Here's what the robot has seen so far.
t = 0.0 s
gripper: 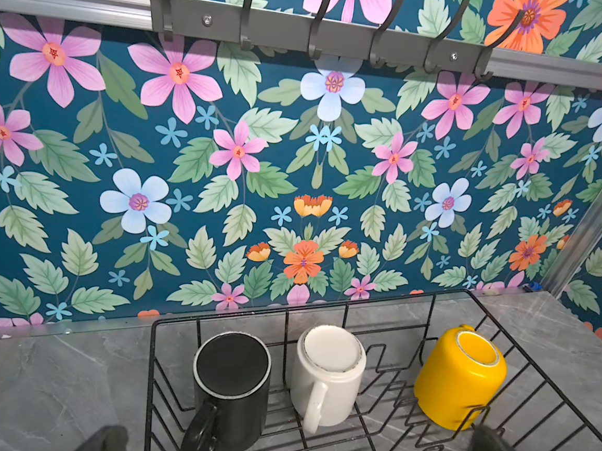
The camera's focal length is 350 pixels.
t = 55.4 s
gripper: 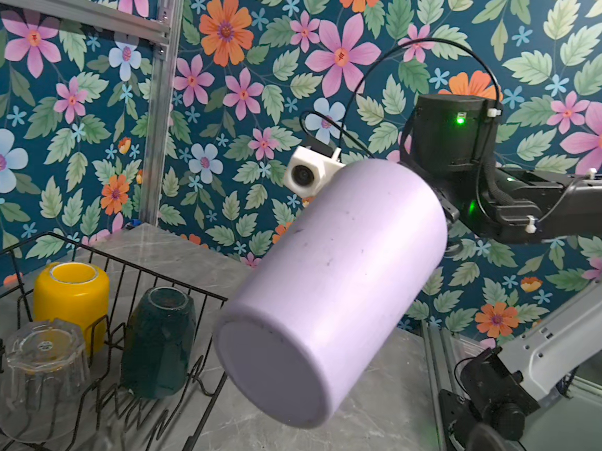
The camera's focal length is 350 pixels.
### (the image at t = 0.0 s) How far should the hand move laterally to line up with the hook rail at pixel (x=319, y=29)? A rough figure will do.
Something like 0.03 m to the right.

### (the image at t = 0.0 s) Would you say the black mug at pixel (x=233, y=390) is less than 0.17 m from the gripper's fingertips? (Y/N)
N

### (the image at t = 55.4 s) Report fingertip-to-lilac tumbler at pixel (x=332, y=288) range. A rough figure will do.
Roughly 0.07 m.

